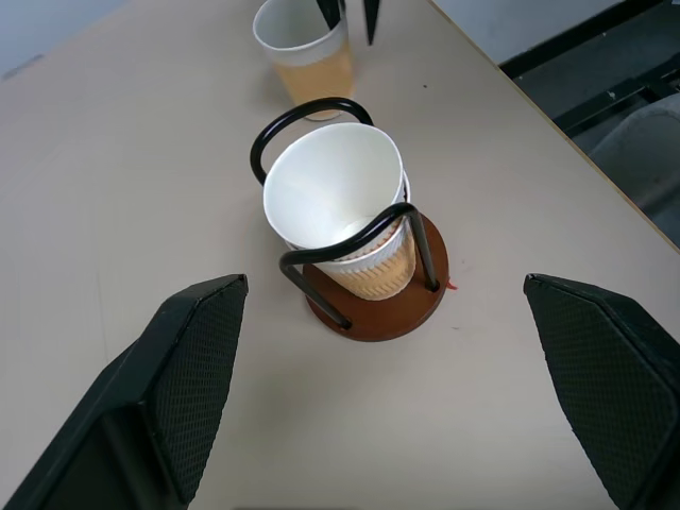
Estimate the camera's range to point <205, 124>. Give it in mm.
411 millimetres
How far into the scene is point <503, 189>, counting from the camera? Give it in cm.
30.1 centimetres
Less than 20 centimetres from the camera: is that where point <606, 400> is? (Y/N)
Y
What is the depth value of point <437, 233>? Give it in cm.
29.6 centimetres
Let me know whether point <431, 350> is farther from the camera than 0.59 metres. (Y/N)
N
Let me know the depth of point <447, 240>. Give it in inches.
11.6 inches
